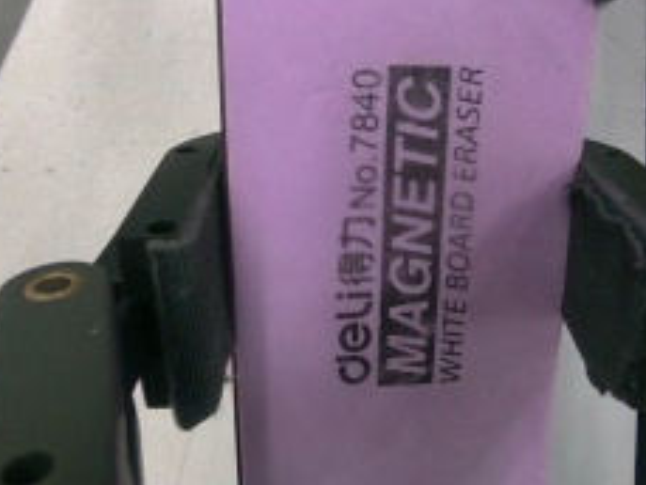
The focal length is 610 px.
Looking through the camera, the spot at x=255, y=35 is about 3.0 in away.
From where the picture was taken, the spot at x=66, y=21 is about 7.3 in away.
The distance between the lens and the spot at x=449, y=136 is 3.2 in.
From where the picture was taken, the spot at x=272, y=463 is about 3.7 in away.
In terms of distance to the camera, between the spot at x=108, y=156 and the spot at x=523, y=119 the larger belongs to the spot at x=108, y=156.
